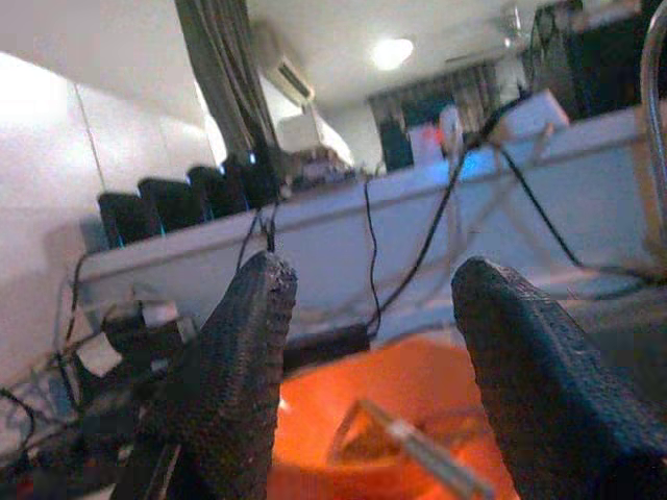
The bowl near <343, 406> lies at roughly 37.1 centimetres from the camera.
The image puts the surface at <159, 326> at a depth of 61.1 centimetres.
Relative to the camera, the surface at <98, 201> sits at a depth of 74.5 centimetres.
